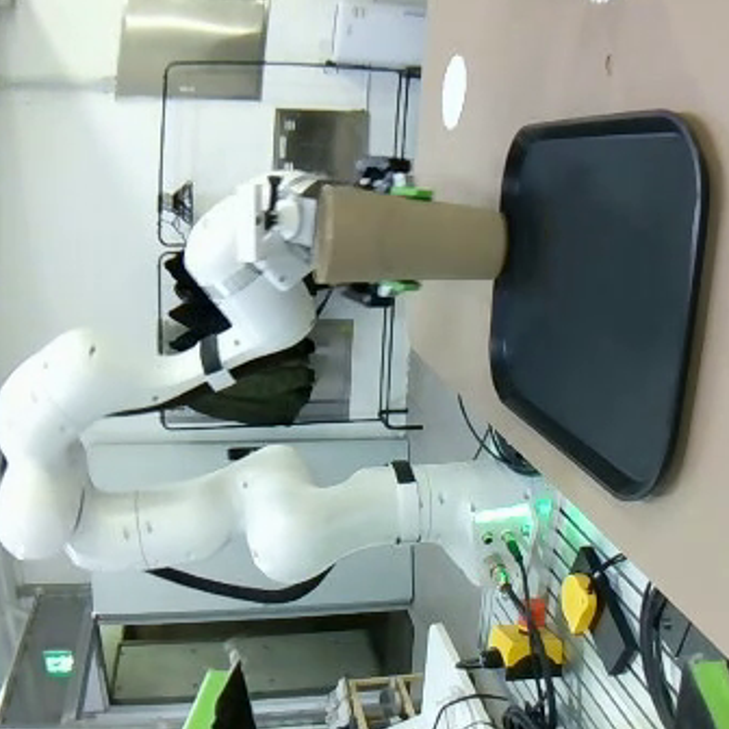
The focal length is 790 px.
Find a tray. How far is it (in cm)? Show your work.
Location: (606, 198)
Edges: (579, 465), (612, 115)
Size in pixels = √((612 − 579)² + (465 − 115)²) = 352 px
True size ≈ 26.6 cm
Distance = focal length × true size ÷ size in pixels = 790 × 26.6 ÷ 352 = 59.7 cm
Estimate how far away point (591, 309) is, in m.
0.597
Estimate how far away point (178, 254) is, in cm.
386.8
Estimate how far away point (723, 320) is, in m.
0.434
